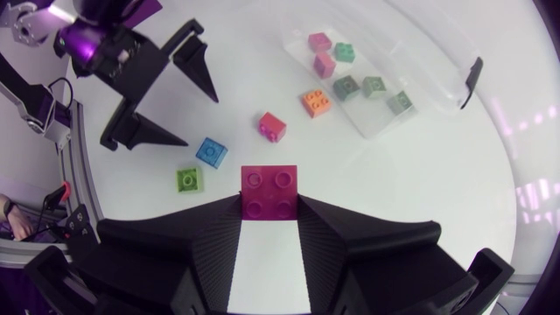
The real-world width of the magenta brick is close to 0.03 m.
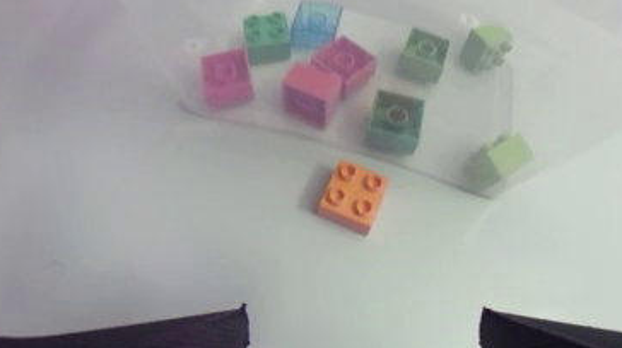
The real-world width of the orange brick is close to 0.03 m.
